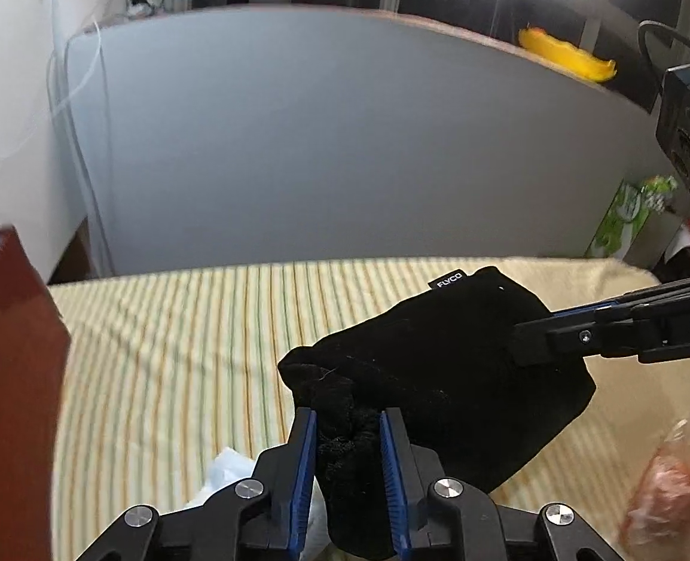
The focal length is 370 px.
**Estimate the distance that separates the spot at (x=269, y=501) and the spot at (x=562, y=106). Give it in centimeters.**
75.7 centimeters

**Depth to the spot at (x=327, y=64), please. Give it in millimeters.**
476 millimeters

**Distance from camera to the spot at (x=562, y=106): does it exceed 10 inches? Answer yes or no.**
yes

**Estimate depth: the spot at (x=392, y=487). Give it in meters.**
0.079 meters

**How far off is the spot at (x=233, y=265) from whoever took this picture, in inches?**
26.9 inches

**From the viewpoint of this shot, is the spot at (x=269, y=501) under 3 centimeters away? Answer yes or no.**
no

